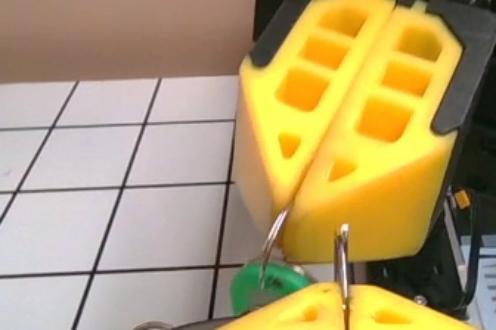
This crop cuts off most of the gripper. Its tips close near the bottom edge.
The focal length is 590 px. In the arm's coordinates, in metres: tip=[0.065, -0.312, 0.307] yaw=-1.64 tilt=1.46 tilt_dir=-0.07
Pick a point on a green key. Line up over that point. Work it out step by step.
Green key: pixel (285, 277)
Spot straight below the gripper: below the picture
Gap right in the picture ~ -0.011 m
Gap up in the picture ~ 0.016 m
Picture right, in the arm's axes = (cos(yaw), sin(yaw)) = (cos(-1.64), sin(-1.64)) = (-0.069, -0.998)
Picture up, in the arm's axes = (-sin(yaw), cos(yaw)) = (0.998, -0.069)
Move = gap right * picture right + gap up * picture up = -0.011 * (-0.069, -0.998) + 0.016 * (0.998, -0.069) = (0.017, 0.010) m
Target = tip + move = (0.065, -0.312) + (0.017, 0.010) = (0.082, -0.302) m
Length of the move = sqrt(0.017**2 + 0.010**2) = 0.01972 m
Lined up before the move (within 0.02 m)? 0.01972 < 0.02, so yes
